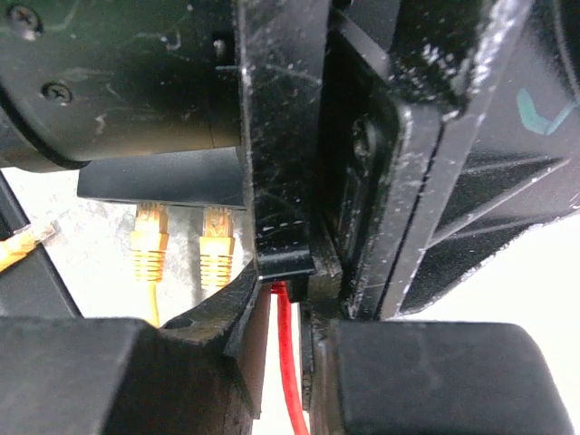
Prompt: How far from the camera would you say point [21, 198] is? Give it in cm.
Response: Maybe 20.7 cm.

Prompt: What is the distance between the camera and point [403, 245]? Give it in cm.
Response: It's about 5.8 cm away.

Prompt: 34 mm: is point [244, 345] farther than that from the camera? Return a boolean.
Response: True

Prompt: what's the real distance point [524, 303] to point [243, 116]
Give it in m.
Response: About 0.155 m, straight-line.

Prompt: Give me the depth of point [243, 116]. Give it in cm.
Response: That's 4.9 cm.

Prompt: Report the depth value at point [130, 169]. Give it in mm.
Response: Point [130, 169] sits about 128 mm away.

